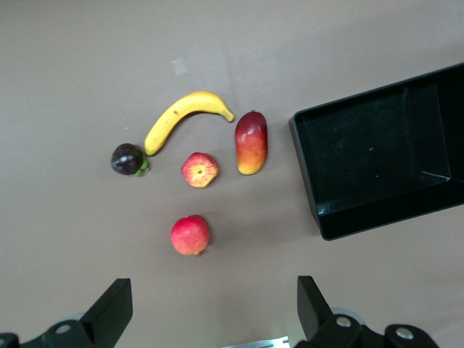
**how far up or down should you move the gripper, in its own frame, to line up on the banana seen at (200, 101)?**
Up: 173 millimetres.

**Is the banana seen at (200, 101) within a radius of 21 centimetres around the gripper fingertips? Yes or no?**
No.

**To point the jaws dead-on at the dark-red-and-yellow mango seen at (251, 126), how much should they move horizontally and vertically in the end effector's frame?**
Right: 42 millimetres, up: 124 millimetres.

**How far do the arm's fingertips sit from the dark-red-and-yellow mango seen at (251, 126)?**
Approx. 390 millimetres.

